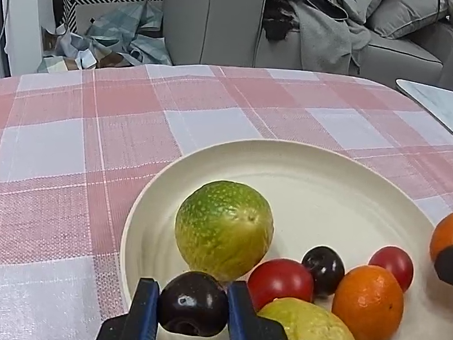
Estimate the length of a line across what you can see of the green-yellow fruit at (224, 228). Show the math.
True size ≈ 4.5 cm
Edge pixels: (178, 210), (269, 247)
Size in pixels = sqrt((269 - 178)^2 + (247 - 210)^2) = 98 px
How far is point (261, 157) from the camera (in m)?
0.236
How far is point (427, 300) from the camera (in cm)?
17.0
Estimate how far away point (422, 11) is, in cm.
110.9
